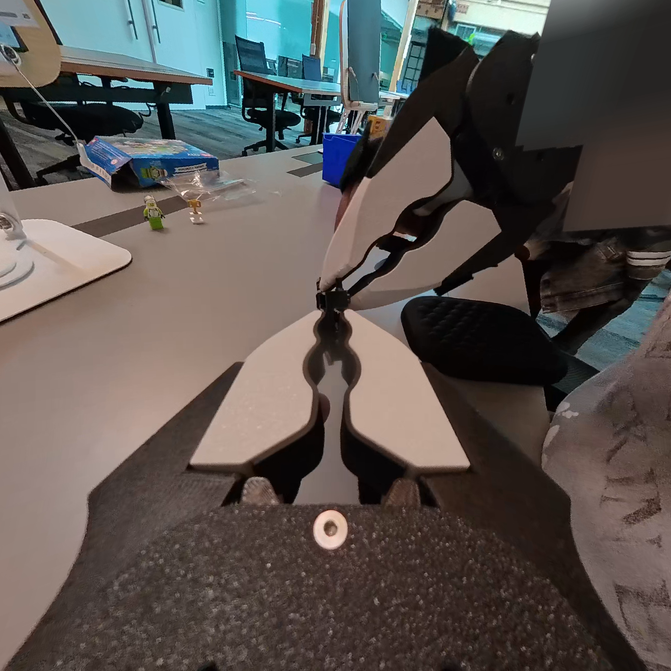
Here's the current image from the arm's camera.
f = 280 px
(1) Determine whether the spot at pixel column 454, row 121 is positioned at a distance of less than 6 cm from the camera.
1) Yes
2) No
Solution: 2)
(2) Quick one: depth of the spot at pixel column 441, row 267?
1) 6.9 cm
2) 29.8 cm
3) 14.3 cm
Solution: 3)
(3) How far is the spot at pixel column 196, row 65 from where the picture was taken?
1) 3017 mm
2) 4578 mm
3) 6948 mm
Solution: 2)
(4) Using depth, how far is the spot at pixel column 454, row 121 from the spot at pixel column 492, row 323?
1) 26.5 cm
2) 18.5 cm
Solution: 1)
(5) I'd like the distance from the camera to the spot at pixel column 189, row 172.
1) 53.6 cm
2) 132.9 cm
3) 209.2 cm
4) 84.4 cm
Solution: 1)
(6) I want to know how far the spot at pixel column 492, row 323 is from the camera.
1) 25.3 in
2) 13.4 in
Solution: 2)
